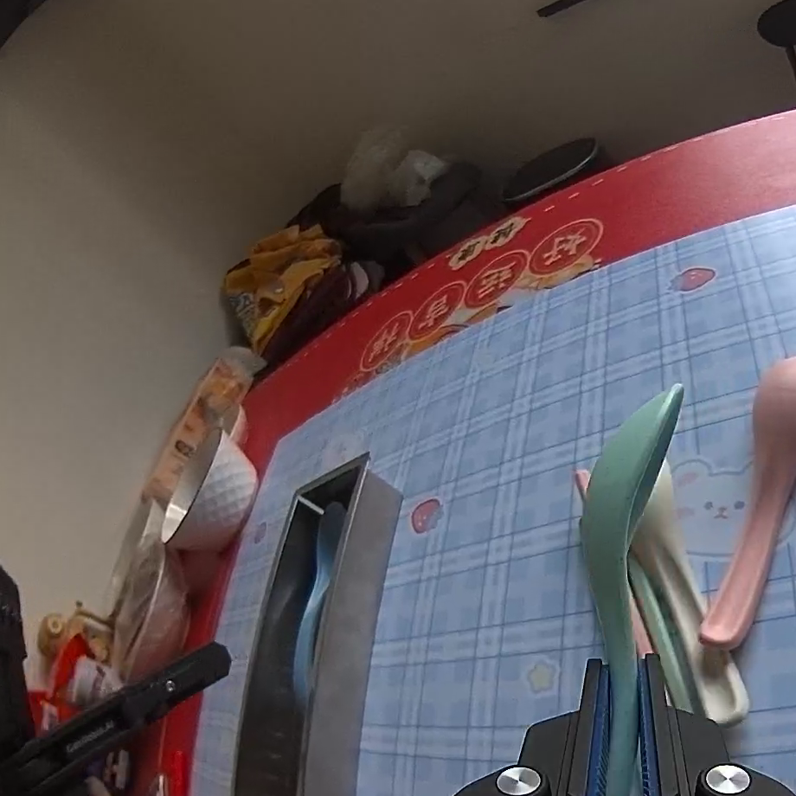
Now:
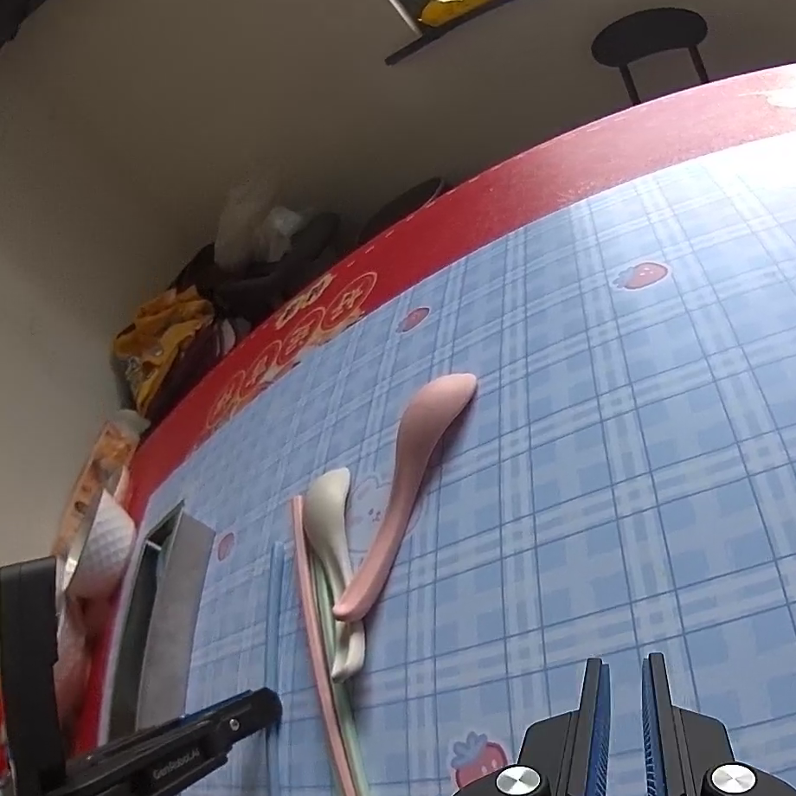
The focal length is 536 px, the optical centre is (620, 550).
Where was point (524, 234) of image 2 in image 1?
out of view
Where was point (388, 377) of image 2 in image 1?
[682, 341]
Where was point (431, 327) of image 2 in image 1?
[729, 292]
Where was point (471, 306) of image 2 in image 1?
[782, 278]
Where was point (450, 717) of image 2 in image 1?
out of view
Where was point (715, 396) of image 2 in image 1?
out of view
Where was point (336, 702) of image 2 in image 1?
hidden
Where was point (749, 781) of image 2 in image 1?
on the gripper
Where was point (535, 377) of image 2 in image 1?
out of view
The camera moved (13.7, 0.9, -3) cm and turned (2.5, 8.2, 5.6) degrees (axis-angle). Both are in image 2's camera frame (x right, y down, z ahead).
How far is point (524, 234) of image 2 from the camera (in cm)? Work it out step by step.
In image 1: out of view, so can't triangulate
Depth ≈ 34.0 cm
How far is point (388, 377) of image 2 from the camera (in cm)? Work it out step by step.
In image 1: (682, 341)
Lens distortion: too large to triangulate
Depth ≈ 31.9 cm
